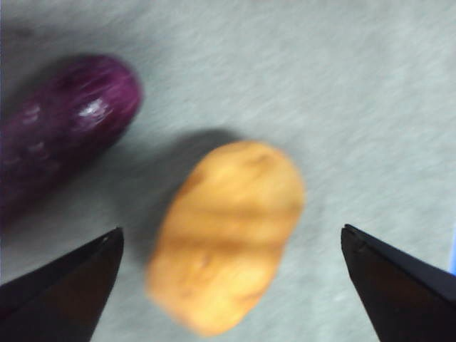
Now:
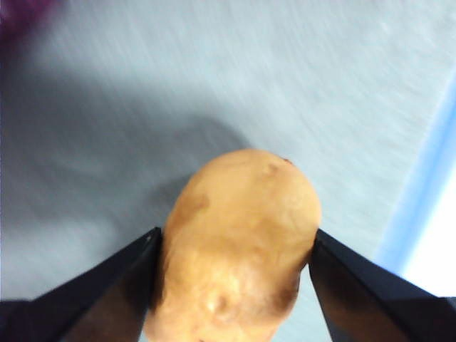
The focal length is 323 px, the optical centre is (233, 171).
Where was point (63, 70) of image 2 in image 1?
[142, 145]
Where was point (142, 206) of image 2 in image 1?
hidden
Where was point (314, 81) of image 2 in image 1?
[338, 124]
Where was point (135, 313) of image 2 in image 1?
on the gripper
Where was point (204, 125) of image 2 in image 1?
hidden
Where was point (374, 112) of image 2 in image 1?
[398, 143]
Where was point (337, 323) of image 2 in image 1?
on the gripper
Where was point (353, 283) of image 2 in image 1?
on the gripper
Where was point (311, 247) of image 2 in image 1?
on the gripper
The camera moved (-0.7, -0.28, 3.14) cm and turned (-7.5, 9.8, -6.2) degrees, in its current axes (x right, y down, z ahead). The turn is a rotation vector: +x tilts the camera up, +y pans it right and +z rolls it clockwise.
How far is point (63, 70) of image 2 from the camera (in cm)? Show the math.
In image 1: (142, 145)
Lens distortion: small
With the camera's turn undone = (142, 145) rotated by (7.5, -9.8, 6.2) degrees = (82, 85)
Parallax in x = 82 - 63 = 19 px
Pixels from centre = 82 - 233 = -151 px
Depth = (focal length * move right - pixels from centre * move ahead) / parallax = (323 * (-0.7) - (-151) * 3.14) / 19 = (-226.1 - (-474.14)) / 19 = 248.04 / 19 = 13.1 cm
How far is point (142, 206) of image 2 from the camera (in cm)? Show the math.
In image 1: hidden, so can't triangulate
Depth by eye ≈ 15.8 cm
